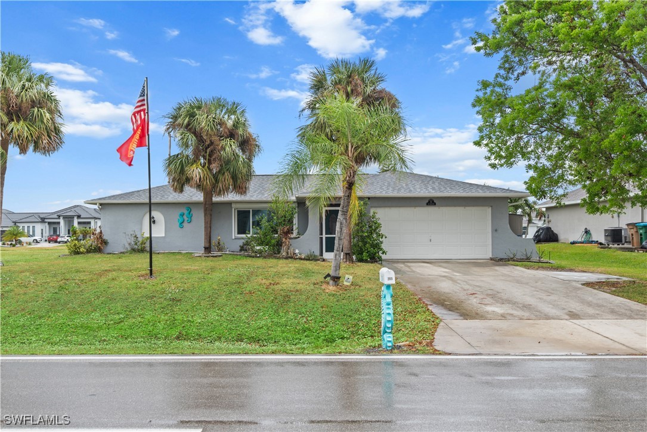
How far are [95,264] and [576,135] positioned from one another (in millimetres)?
15807

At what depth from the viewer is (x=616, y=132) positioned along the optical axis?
10.3m

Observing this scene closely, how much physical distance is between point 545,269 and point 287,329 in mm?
11765

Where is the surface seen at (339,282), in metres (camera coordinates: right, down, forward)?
(0.43, 1.79, 12.30)

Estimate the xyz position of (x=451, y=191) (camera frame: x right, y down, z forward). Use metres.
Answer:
(5.46, -1.05, 19.42)

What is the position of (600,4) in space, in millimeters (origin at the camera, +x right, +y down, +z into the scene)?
(6963, -5308, 11445)

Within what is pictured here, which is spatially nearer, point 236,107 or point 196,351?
point 196,351

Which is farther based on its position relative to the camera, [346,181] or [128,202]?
[128,202]

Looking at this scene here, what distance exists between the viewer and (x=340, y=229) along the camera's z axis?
1164cm

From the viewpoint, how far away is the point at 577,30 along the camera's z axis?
36.3ft

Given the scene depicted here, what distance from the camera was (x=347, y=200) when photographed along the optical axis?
11.8 metres

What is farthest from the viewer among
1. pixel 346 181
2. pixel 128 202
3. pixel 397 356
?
pixel 128 202

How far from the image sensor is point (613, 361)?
6.49 meters

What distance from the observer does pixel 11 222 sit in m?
62.6

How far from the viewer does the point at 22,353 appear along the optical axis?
7.13 metres

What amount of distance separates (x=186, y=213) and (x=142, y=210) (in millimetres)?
2130

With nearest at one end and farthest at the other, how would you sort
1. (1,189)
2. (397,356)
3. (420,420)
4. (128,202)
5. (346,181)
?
(420,420) → (397,356) → (346,181) → (1,189) → (128,202)

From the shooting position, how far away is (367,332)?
332 inches

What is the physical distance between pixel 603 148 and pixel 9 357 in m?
12.9

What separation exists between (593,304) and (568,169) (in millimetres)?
4232

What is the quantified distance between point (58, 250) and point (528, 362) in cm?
3066

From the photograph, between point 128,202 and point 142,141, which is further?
point 128,202

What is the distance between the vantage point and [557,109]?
39.2ft
